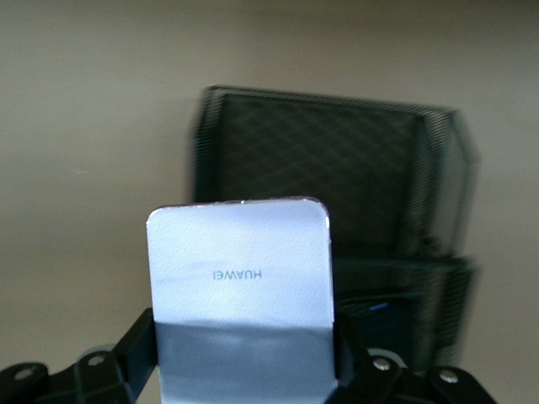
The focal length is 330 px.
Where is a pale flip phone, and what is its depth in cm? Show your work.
Location: (242, 294)
Opposite edges: (154, 308), (332, 299)
Apparent size = √((332 - 154)² + (308 - 299)²) = 178 px
Real size ≈ 7.5 cm
Depth = focal length · real size / apparent size = 330 · 7.5 / 178 = 13.9 cm
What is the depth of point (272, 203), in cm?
13.3
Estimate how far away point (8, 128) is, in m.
0.391
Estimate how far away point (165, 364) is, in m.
0.138
